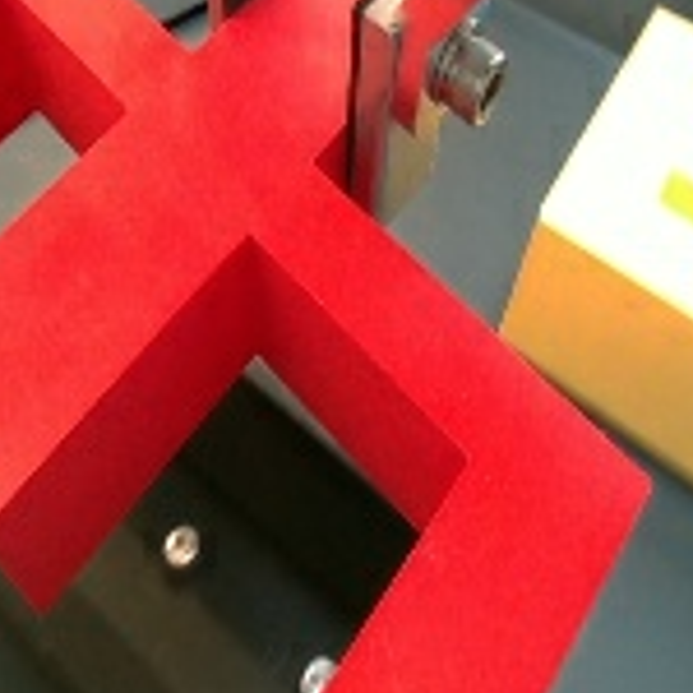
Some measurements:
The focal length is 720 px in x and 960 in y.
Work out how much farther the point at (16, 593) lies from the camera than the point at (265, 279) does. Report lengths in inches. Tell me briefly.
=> Roughly 2.0 in.
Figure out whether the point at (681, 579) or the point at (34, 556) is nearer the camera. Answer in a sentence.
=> I'd say the point at (34, 556).
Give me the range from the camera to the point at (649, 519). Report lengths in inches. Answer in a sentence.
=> I'd say 11.2 in.
